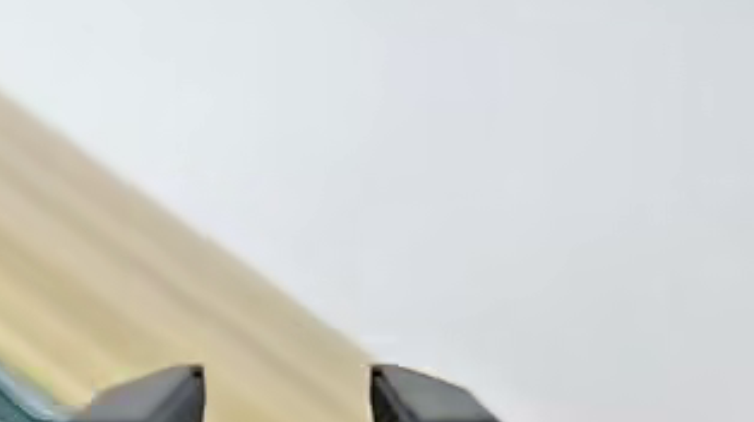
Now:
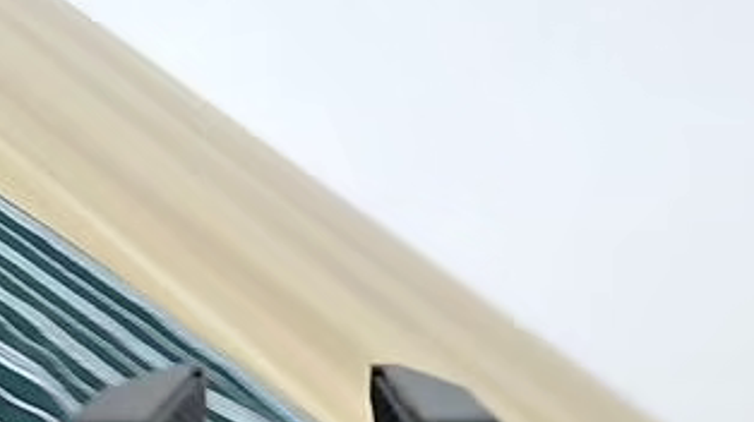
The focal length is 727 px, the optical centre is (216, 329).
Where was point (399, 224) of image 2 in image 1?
[114, 145]
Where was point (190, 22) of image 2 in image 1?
out of view
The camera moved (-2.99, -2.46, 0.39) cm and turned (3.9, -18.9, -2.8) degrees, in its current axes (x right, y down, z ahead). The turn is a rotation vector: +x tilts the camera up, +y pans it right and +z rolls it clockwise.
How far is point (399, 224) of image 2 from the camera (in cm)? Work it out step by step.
Same point in image 1: (114, 145)
Lens distortion: small
With the camera's turn undone = (114, 145) rotated by (-3.9, 18.9, 2.8) degrees = (364, 197)
Shift in x = 364 − 399 = -35 px
Pixels from centre = 364 − 216 = 148 px
Depth = (focal length × move right − pixels from centre × move ahead) ÷ shift = (727 × (-2.99) − 148 × 0.39) ÷ (-35) = (-2173.73 − 57.72) ÷ (-35) = -2231.45 ÷ (-35) = 63.8 cm
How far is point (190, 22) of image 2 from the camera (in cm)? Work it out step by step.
Same point in image 1: out of view, so can't triangulate
Depth by eye ≈ 66.3 cm
